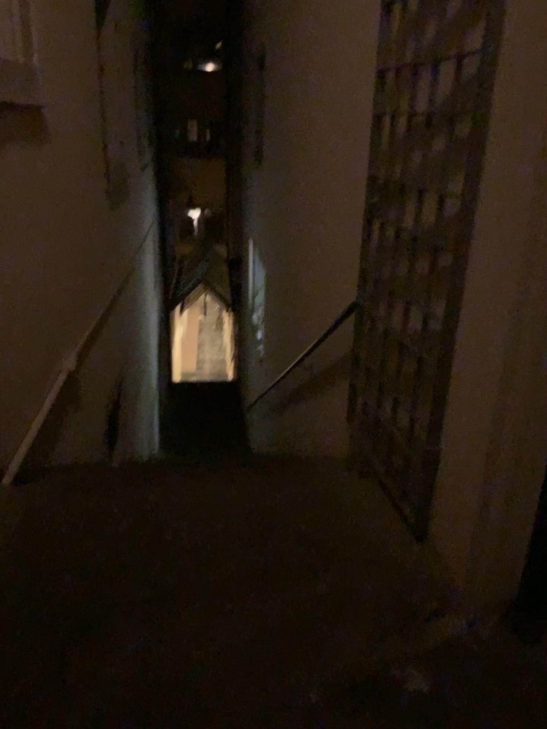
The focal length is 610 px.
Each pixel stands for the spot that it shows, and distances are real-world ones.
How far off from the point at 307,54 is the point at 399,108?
6.92 feet

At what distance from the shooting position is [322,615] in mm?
1808

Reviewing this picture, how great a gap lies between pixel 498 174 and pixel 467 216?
194 mm

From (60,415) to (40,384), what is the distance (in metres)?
0.58

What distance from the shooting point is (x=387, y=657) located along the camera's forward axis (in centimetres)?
166

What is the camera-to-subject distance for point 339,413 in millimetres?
3969

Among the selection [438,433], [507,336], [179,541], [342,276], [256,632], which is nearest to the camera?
[507,336]

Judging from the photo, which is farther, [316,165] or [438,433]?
[316,165]

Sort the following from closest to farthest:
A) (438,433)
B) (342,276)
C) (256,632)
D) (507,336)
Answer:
(507,336), (256,632), (438,433), (342,276)

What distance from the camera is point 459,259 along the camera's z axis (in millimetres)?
1759

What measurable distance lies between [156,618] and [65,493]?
2.55 ft

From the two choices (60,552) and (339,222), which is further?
(339,222)

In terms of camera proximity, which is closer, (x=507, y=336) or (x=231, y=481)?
(x=507, y=336)

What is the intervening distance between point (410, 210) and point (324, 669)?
1.48m

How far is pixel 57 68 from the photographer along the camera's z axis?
3588 mm

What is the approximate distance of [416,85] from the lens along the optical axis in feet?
6.72

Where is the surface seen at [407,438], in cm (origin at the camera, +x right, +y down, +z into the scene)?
(49, 30, 220)

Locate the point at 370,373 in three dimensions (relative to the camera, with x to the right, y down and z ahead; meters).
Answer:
(0.41, 0.07, 2.53)

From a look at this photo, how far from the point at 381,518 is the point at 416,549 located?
20 centimetres

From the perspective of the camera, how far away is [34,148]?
124 inches

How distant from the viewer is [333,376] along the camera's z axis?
3.94m

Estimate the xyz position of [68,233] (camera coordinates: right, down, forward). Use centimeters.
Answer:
(-134, -81, 398)

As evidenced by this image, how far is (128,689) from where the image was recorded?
5.10 ft
